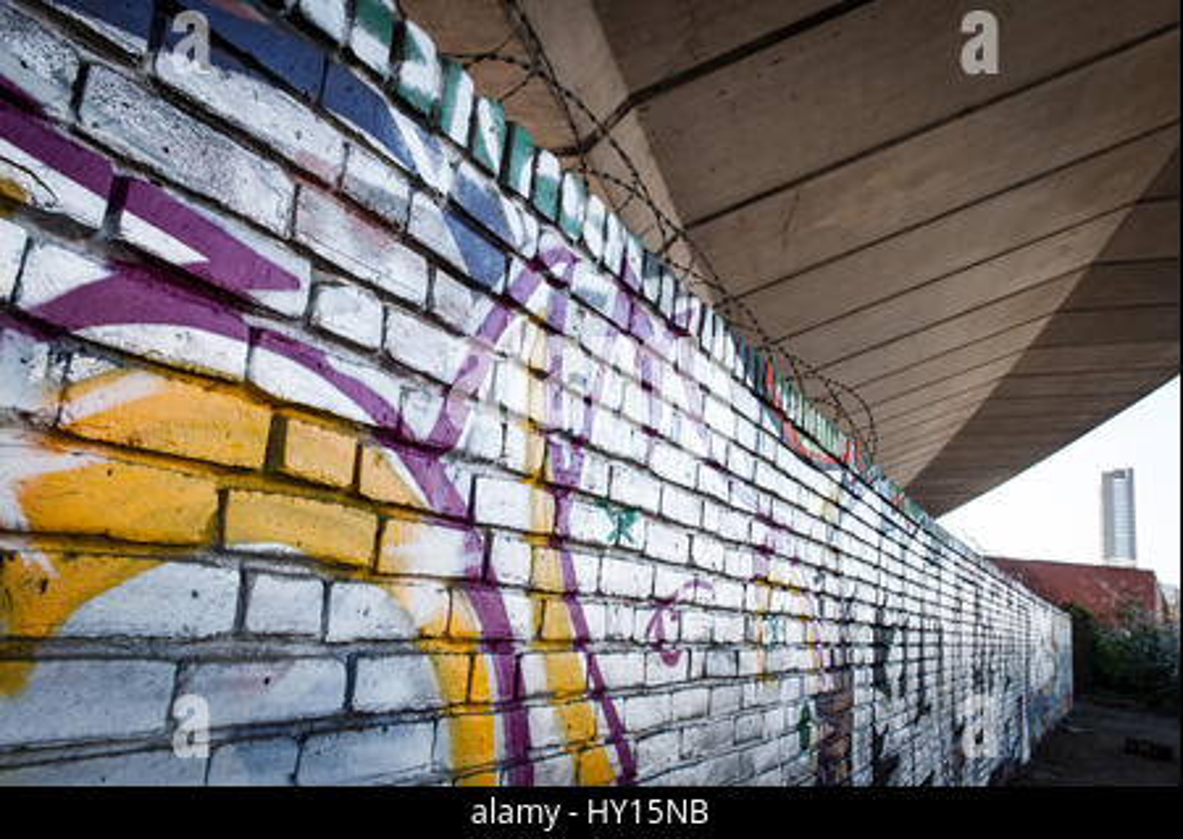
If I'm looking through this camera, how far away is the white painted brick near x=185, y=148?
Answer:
57.0 centimetres
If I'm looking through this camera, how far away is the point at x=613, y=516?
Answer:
70.5 centimetres
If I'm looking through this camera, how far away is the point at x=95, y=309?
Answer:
55.5 centimetres
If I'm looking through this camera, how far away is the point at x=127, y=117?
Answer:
56.1 centimetres
